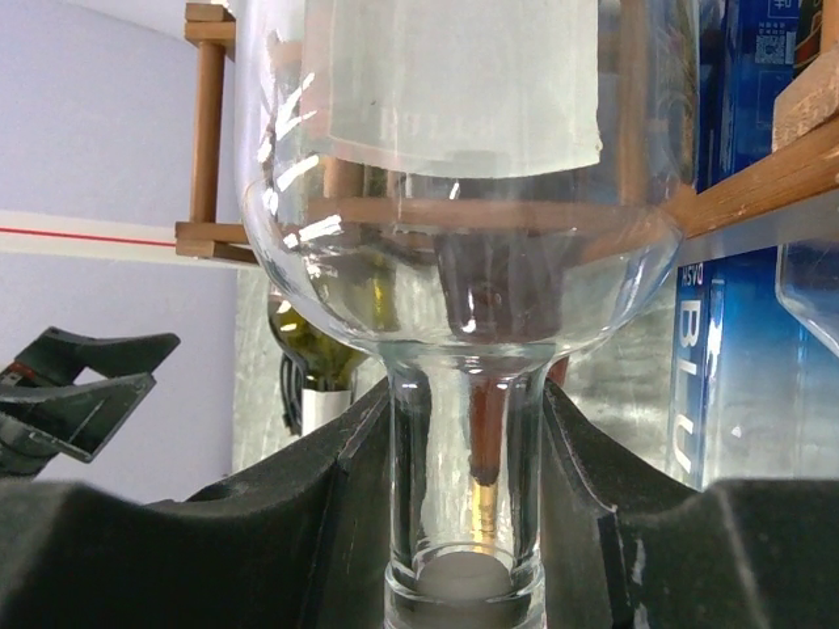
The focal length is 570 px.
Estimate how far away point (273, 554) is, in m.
0.056
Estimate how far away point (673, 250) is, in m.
0.106
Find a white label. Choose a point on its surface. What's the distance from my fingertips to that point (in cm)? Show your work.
Where the fingertips would meet: pixel (470, 383), depth ≈ 14.9 cm
White label: pixel (452, 84), depth ≈ 8.3 cm
Forward = object depth − fingertip depth = 8.3 − 14.9 = -6.6 cm
Right of the fingertips ≈ 0.0 cm
Down from the fingertips ≈ -5.2 cm
Total distance = √(forward² + right² + down²) = √((-6.6)² + 0.0² + (-5.2)²) = 8.4 cm
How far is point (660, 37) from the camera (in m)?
0.093
